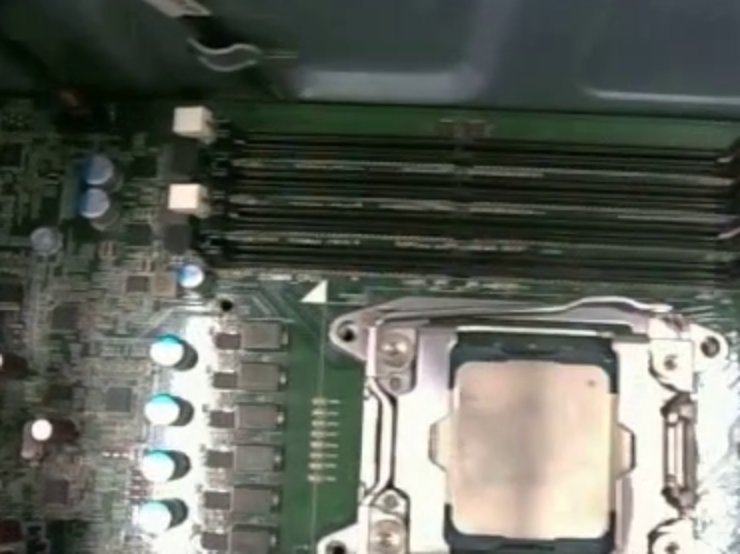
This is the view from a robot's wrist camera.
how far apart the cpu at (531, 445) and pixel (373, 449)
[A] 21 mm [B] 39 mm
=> B
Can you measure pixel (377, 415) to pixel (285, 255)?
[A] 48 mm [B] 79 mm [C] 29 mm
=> A
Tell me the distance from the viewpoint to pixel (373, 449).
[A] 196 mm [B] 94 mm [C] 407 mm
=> A
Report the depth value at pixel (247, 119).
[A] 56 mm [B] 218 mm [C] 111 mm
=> B
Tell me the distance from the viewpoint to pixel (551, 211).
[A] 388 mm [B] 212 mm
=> B
